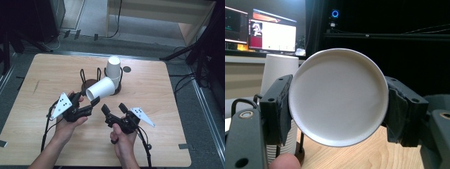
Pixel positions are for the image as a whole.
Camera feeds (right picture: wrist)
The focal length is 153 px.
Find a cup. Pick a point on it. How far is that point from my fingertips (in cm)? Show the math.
Where the fingertips would meet: pixel (333, 93), depth ~ 11.2 cm
Cup: pixel (338, 96), depth ~ 9.4 cm
Ahead = object depth - fingertip depth = 9.4 - 11.2 = -1.8 cm
Right of the fingertips ~ 0.1 cm
Down from the fingertips ~ 0.1 cm
Distance = sqrt(ahead**2 + right**2 + down**2) = sqrt((-1.8)**2 + 0.1**2 + 0.1**2) = 1.8 cm
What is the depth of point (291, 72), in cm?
25.0
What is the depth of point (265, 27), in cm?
183.6
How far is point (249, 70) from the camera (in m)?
1.492
